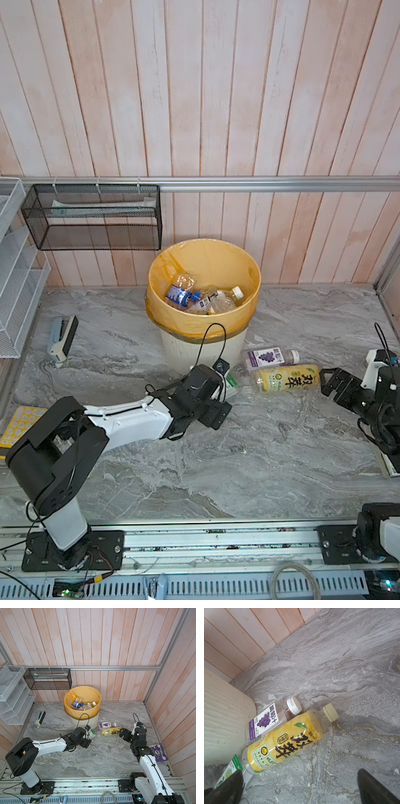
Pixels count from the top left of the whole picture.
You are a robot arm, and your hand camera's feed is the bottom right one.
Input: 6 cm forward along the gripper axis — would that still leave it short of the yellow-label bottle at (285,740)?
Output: Yep.
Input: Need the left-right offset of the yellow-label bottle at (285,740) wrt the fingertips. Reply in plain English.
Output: The left/right displacement of the yellow-label bottle at (285,740) relative to the tool tip is 2.3 cm left.
